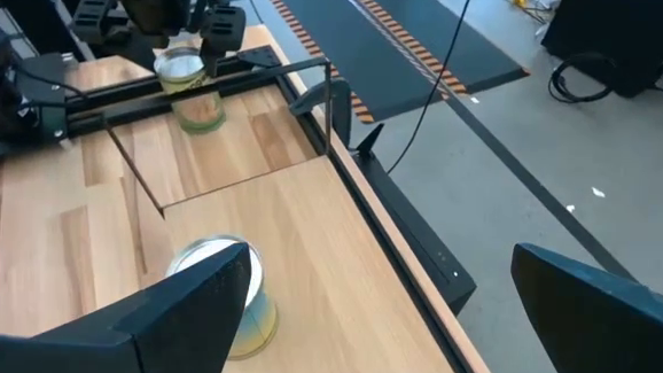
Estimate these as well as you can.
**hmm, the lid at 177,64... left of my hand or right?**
Left.

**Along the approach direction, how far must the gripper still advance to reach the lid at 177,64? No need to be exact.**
38 centimetres.

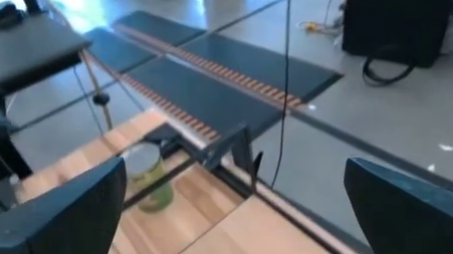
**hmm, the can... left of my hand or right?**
Left.

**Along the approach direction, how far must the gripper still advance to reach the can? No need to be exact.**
36 centimetres.

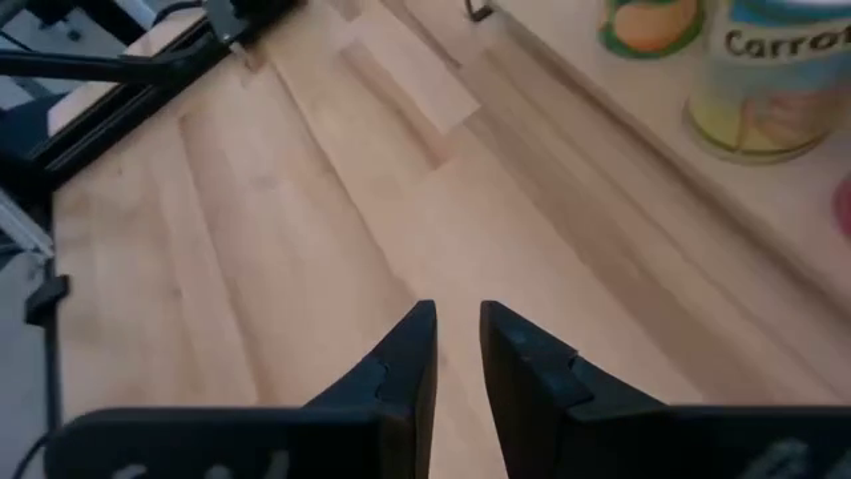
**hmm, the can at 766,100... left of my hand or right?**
Right.

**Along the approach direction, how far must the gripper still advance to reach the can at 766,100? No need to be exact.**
10 centimetres.

